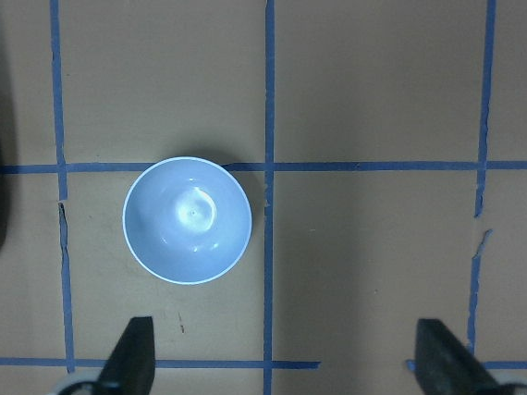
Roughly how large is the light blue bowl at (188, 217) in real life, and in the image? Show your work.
Actual size ≈ 13.7 cm
Opposite edges: (123, 221), (251, 221)
Size in pixels = 251 − 123 = 128 px
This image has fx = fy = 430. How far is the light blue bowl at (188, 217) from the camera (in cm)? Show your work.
Depth = focal length × actual size / size in pixels = 430 × 13.7 / 128 = 46.0 cm
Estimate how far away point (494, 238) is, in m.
0.496
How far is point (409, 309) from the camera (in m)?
0.510
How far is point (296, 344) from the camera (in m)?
0.521
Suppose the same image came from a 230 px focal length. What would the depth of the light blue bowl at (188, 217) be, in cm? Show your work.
Depth = focal length × actual size / size in pixels = 230 × 13.7 / 128 = 24.6 cm
